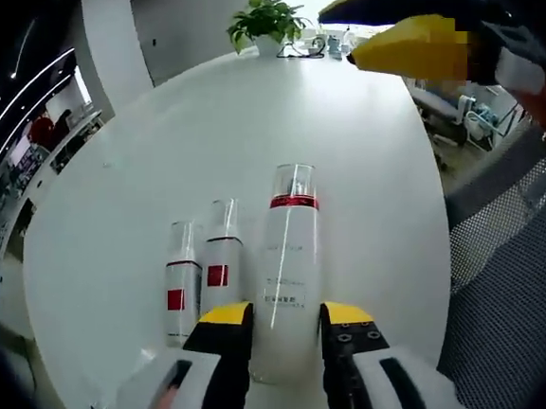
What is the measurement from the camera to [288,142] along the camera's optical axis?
0.26 metres

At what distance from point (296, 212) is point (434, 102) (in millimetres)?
1602

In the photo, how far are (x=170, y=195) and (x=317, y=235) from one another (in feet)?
0.62

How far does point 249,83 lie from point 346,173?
0.42 metres

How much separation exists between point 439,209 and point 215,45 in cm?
279.2

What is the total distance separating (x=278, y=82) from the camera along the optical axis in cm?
45.0

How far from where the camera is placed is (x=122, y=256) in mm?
181

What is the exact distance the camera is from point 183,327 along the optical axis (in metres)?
0.11

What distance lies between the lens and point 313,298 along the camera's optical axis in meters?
0.10

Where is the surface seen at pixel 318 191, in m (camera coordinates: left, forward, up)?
(-0.046, 0.200, 0.013)

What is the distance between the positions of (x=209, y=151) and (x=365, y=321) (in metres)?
0.27

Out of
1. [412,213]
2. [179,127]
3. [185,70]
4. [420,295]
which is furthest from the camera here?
[185,70]

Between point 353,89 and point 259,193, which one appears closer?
point 259,193

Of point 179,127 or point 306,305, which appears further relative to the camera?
point 179,127

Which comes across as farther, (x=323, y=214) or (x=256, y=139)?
(x=256, y=139)

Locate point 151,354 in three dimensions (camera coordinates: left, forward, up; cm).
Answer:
(9.4, 9.7, -11.0)

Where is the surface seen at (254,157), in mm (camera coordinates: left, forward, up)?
(24, 248, 59)

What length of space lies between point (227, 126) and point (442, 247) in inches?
13.61

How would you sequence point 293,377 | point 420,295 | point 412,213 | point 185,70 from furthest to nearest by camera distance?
point 185,70 → point 412,213 → point 420,295 → point 293,377

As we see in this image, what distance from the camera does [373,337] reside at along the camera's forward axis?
0.06 metres

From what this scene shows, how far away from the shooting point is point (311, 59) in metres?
0.66

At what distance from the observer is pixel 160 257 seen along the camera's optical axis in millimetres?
174

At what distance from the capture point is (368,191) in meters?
0.19
